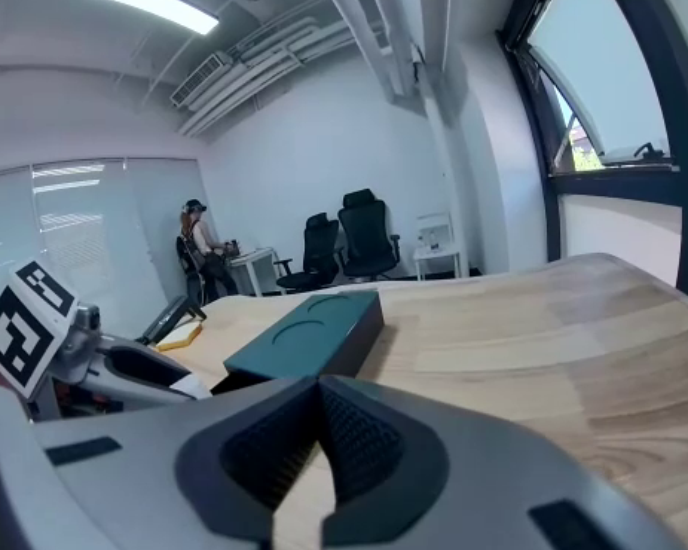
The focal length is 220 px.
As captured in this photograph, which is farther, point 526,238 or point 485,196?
point 485,196

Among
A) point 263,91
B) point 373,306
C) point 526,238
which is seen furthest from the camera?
point 263,91

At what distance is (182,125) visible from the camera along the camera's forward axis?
89.11 inches

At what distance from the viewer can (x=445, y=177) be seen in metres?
1.786

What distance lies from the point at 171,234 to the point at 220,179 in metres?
1.129

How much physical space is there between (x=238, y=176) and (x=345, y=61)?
6.728 feet

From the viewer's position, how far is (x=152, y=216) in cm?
219.0

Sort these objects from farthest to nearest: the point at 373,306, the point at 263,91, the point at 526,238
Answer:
the point at 263,91, the point at 526,238, the point at 373,306

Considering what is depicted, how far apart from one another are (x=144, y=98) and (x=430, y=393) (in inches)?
144.76

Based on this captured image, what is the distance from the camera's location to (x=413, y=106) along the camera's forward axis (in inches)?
78.24

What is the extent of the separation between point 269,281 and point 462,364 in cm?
324.6

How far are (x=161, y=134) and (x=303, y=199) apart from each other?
2.279m

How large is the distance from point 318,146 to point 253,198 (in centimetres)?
117.1

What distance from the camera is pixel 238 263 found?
2.558 m

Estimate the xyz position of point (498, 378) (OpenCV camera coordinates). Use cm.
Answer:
(18.5, 12.2, 23.0)

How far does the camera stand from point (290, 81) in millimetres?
2206

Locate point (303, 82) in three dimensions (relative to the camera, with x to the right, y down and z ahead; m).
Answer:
(-0.435, -2.335, 2.177)

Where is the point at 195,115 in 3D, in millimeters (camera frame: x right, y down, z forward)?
(-1881, -2083, 2149)

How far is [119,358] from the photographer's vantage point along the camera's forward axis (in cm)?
15.5

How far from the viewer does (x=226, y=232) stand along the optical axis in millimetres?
3199

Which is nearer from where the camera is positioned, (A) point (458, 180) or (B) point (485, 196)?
(B) point (485, 196)

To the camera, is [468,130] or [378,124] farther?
[378,124]

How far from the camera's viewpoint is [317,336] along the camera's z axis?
30.1 cm
